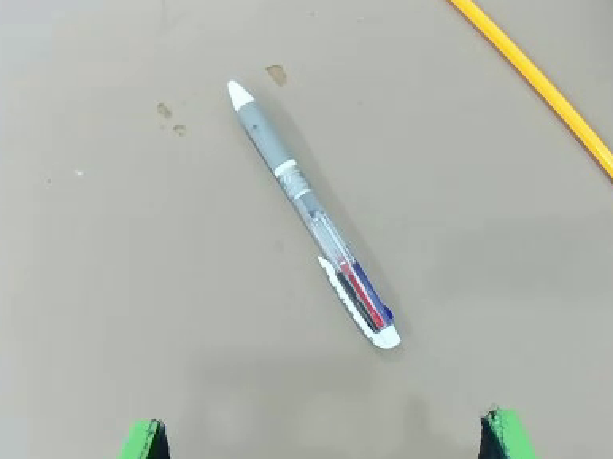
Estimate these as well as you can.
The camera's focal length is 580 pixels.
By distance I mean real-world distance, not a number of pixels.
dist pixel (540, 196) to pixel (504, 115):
4.1 cm
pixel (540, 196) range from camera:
24.4 cm
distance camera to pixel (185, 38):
28.5 cm
